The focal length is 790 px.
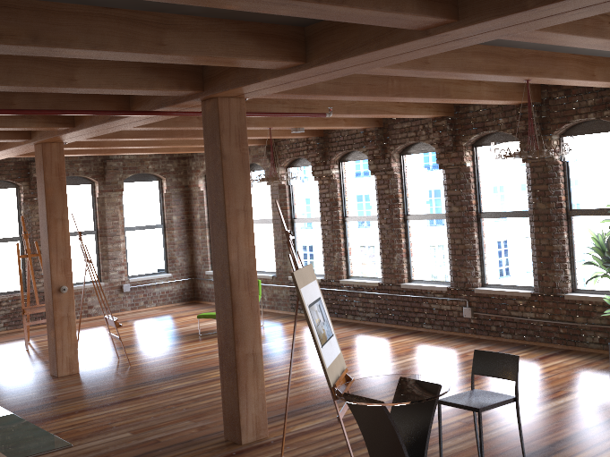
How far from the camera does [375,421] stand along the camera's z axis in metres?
4.90

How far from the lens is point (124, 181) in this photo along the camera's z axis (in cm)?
1656

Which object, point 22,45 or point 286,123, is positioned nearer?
point 22,45

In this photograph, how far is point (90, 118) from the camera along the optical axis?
8864 mm

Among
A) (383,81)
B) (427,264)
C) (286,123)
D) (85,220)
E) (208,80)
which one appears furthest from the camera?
(85,220)

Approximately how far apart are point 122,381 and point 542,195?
5.79 m

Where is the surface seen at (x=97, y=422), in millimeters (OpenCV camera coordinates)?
(-2106, 1968, 8261)

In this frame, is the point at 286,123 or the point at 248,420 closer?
the point at 248,420

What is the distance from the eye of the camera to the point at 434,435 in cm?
696

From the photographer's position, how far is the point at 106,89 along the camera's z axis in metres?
6.41

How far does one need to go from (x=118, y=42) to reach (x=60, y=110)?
7.67ft

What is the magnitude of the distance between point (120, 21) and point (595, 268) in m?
6.99

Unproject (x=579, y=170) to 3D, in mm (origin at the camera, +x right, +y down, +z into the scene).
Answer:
(3435, -726, 9763)

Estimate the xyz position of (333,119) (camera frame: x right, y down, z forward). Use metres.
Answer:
(0.42, -1.61, 11.58)

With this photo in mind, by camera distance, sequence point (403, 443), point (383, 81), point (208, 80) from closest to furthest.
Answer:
point (403, 443)
point (208, 80)
point (383, 81)

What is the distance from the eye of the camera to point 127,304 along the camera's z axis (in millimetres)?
16413

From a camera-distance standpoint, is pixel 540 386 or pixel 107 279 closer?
pixel 540 386

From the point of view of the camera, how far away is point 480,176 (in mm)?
11032

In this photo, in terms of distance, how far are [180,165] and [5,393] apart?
7.97 m

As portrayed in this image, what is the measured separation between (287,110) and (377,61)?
374 cm

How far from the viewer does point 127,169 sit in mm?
16371

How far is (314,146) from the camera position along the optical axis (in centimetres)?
1327

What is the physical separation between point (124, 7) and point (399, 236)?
7971 millimetres
